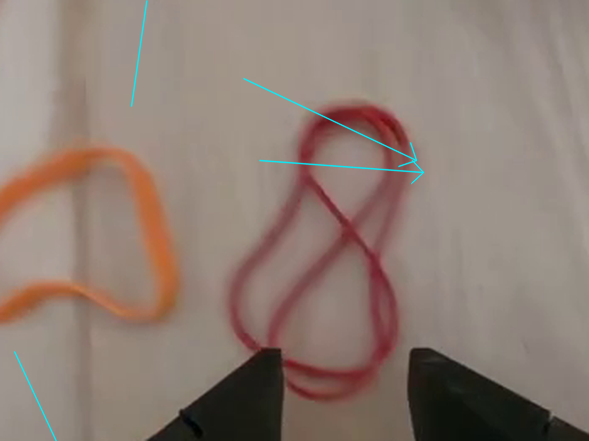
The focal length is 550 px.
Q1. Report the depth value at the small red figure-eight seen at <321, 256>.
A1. 13.5 centimetres.

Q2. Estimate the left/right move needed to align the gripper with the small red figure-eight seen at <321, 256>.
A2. Left by 0.3 centimetres.

